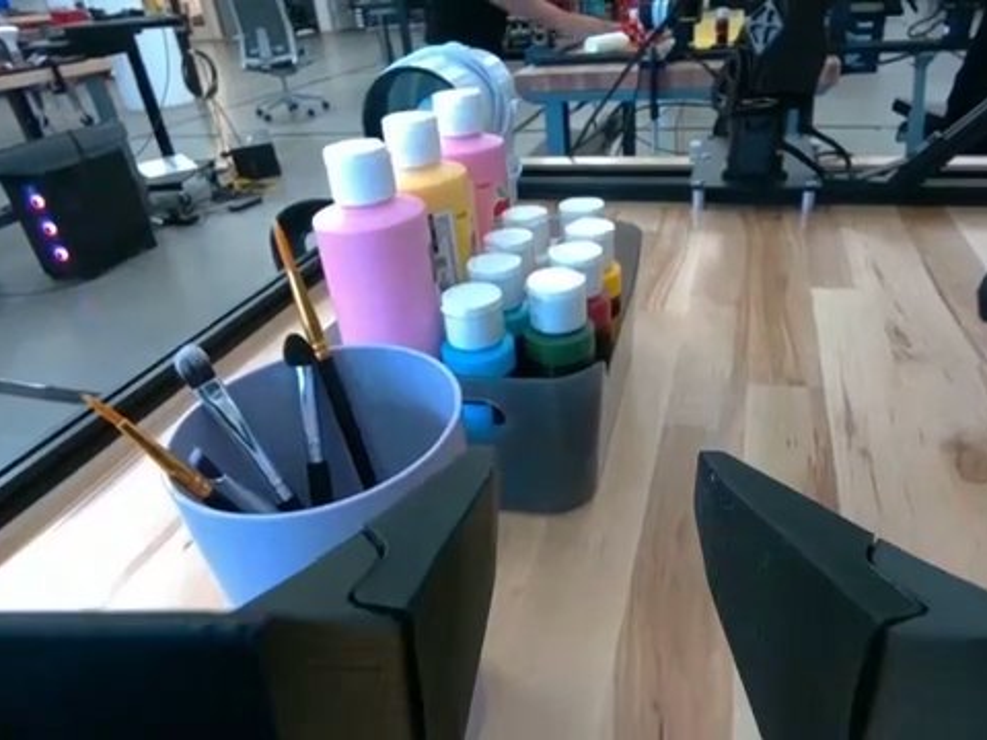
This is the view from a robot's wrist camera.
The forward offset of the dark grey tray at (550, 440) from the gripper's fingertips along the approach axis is seven inches.
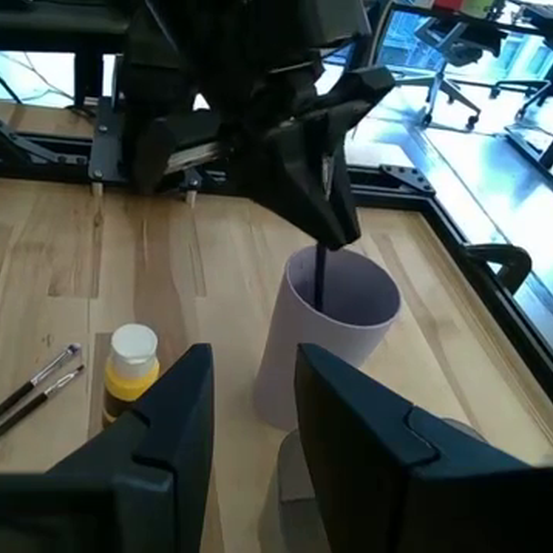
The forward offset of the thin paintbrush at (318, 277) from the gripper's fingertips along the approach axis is nine inches.
